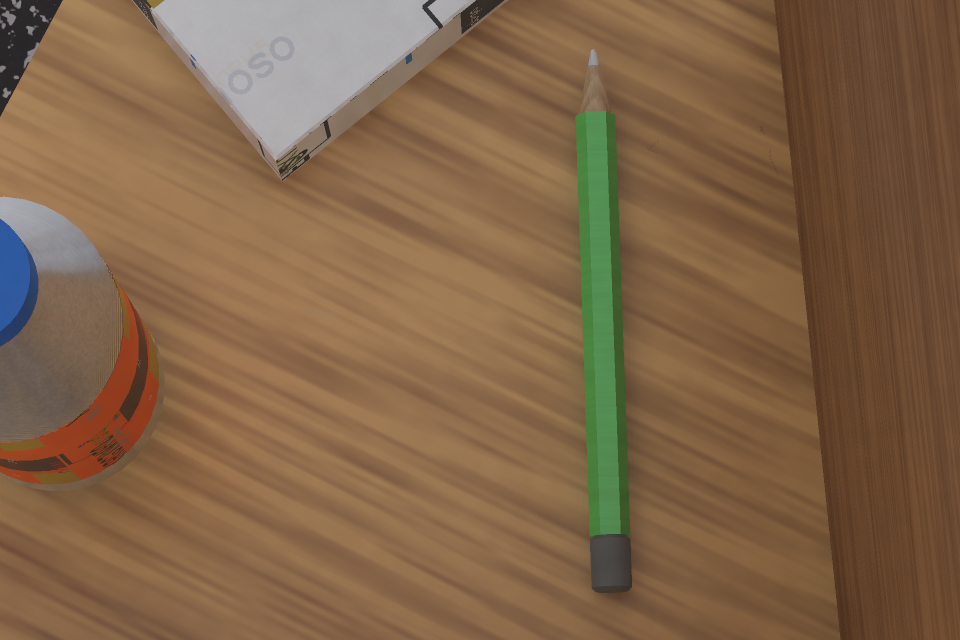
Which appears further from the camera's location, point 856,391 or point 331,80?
point 331,80

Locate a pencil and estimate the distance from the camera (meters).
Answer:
[603, 338], 0.864 meters

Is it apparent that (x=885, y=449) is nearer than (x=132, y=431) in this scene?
Yes

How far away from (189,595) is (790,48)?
21.0 centimetres

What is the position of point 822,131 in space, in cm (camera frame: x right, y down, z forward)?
(8.2, -4.5, 80.2)

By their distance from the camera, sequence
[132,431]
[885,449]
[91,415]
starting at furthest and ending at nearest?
[132,431] → [91,415] → [885,449]

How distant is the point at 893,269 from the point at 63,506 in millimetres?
268

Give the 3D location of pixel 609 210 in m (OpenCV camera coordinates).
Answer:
(0.034, -0.029, 0.870)

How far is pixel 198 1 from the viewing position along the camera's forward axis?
2.831 feet

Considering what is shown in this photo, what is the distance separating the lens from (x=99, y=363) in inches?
29.93

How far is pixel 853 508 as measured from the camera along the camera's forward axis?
0.805 m

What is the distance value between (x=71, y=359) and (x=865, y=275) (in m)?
0.179

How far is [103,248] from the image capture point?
0.880 meters

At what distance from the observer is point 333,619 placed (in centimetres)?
86.3

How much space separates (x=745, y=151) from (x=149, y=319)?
163mm

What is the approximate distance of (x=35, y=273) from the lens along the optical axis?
0.724 m

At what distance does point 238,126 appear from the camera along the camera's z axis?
87.9 centimetres

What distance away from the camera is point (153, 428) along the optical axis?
2.850ft
